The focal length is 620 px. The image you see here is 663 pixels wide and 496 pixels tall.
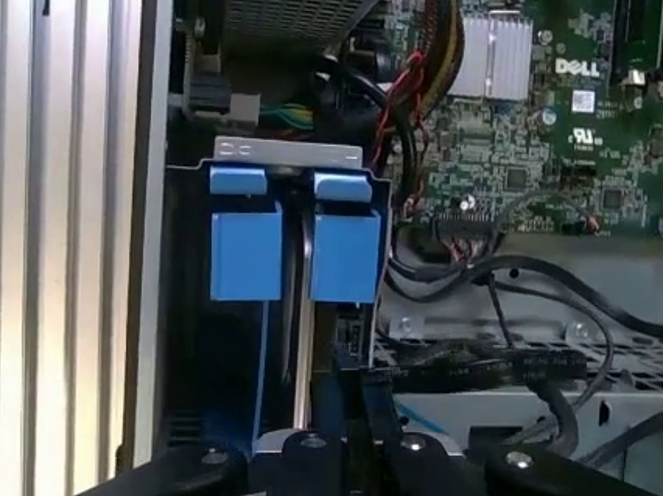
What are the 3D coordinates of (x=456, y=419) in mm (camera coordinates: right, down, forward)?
(51, 70, 261)

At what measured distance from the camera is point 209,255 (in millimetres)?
183

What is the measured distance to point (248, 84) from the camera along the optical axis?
0.304m

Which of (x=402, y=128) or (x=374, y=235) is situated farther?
(x=402, y=128)

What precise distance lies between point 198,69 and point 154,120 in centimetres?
4.2

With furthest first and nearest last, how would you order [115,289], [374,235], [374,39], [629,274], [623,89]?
[629,274]
[623,89]
[115,289]
[374,39]
[374,235]

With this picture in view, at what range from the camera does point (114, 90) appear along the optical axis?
12.33 inches

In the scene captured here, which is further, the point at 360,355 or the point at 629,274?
the point at 629,274

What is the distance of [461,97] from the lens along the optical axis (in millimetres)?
325

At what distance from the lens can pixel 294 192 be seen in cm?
19.6

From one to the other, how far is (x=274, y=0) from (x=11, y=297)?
212mm

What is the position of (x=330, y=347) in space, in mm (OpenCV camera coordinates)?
(0, 31, 193)

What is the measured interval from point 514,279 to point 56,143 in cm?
26.2

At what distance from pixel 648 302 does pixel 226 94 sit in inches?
11.74

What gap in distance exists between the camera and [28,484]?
322mm

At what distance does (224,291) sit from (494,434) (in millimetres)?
146

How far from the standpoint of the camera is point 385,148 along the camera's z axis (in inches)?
10.93

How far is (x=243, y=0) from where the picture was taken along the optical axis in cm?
20.8

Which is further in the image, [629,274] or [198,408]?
[629,274]

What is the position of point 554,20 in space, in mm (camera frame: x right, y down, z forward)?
(120, -123, 331)

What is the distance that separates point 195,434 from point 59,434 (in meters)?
0.121

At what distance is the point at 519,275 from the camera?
0.359m

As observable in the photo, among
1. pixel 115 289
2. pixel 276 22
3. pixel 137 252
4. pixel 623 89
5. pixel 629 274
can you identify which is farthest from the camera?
pixel 629 274
